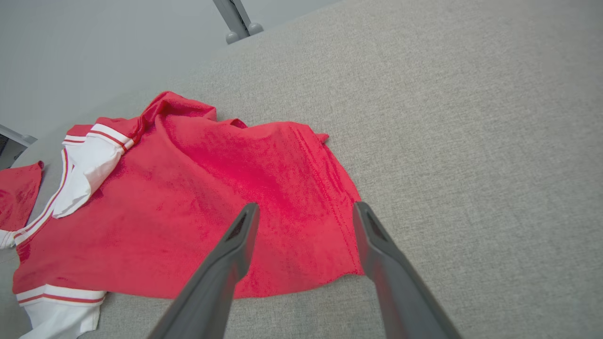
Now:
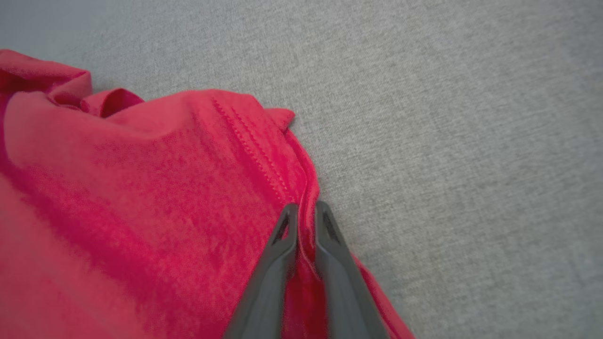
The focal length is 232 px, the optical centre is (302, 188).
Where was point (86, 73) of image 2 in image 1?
[214, 108]
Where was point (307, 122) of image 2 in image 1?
[335, 141]
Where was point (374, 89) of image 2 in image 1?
[371, 126]
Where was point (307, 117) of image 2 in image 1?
[335, 139]
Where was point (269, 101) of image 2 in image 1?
[315, 130]
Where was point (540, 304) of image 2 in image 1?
[446, 232]
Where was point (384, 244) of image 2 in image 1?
[369, 201]
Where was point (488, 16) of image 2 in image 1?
[438, 90]
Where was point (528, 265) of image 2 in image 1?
[441, 213]
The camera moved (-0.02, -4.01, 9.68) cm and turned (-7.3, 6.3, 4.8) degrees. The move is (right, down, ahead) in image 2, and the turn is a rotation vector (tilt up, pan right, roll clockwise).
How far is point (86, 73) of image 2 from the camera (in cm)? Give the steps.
Same point in image 1: (214, 108)
Lens distortion: too large to triangulate
Estimated depth ≈ 13.8 cm
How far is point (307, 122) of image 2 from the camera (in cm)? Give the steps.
Same point in image 1: (335, 141)
Lens distortion: small
Corrected for the turn = (335, 141) rotated by (7.3, -6.3, -4.8) degrees = (305, 108)
Disparity in y = 108 - 122 = -14 px
Pixels from centre = 108 - 188 = -80 px
Depth = (focal length × move down - pixels from centre × move ahead) / disparity = (232 × (-4.01) - (-80) × 9.68) / (-14) = (-930.32 - (-774.4)) / (-14) = -155.92 / (-14) = 11.1 cm
